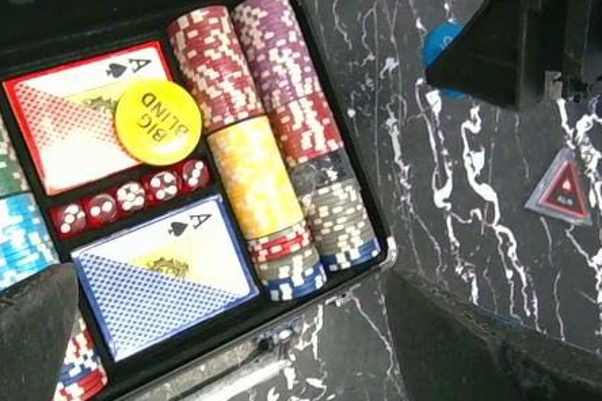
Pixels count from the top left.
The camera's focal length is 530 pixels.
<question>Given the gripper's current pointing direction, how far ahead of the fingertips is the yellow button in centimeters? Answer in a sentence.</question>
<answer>The forward distance from the fingertips along the gripper's pointing direction to the yellow button is 15.6cm.</answer>
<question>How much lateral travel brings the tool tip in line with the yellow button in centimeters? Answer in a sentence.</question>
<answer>The off-center distance of the yellow button from the gripper centerline is 4.3cm left.</answer>
